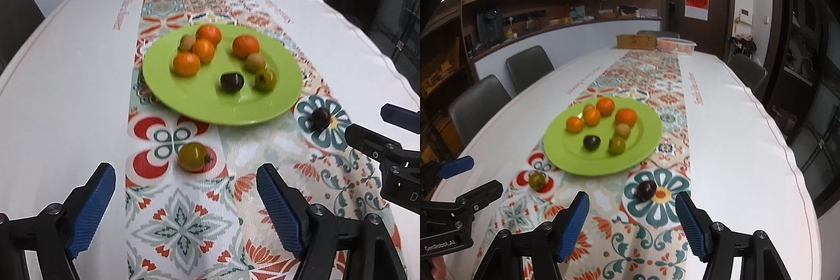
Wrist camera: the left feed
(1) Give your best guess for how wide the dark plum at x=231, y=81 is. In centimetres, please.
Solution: 2.9
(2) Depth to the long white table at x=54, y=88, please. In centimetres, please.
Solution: 29.5
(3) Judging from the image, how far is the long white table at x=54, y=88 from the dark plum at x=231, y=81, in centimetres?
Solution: 26.3
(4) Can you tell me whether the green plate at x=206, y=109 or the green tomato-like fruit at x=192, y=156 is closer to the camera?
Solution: green tomato-like fruit
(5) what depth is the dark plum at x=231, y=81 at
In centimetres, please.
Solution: 25.6
